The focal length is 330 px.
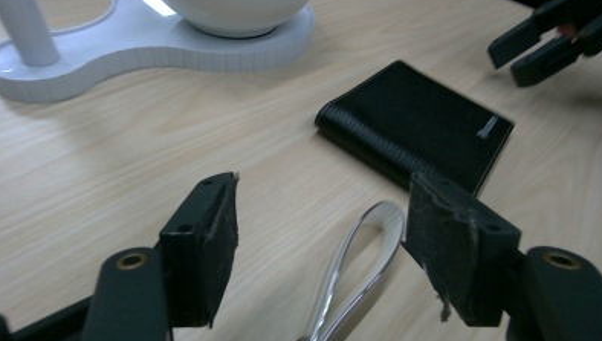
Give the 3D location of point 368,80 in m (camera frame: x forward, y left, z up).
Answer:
(0.235, -0.048, 0.064)

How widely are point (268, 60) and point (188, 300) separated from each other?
213 millimetres

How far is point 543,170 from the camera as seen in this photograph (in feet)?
0.729

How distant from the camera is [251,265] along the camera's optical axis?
14.2 centimetres

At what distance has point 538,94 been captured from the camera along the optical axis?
0.978ft

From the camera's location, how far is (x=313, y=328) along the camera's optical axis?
128mm

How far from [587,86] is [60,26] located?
18.52 inches

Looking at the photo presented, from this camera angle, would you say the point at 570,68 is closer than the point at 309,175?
No

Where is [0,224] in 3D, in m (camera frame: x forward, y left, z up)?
(0.137, 0.127, -0.023)

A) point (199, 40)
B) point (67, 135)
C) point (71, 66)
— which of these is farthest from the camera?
point (199, 40)

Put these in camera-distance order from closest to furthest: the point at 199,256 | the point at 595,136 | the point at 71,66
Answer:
the point at 199,256, the point at 71,66, the point at 595,136

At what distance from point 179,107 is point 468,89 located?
23.4cm

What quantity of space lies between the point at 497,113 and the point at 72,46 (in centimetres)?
29.3

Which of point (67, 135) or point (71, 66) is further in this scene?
point (71, 66)

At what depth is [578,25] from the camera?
0.272 metres

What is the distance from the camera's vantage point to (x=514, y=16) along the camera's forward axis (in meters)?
0.440

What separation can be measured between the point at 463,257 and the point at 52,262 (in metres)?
0.147

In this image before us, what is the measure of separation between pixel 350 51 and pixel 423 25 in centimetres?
12.9

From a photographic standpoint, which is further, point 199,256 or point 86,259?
point 86,259

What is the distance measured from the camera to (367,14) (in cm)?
36.6

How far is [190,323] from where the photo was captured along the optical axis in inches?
2.78

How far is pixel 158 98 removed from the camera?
8.30 inches

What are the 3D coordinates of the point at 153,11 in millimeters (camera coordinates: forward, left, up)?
(260, 117, 126)
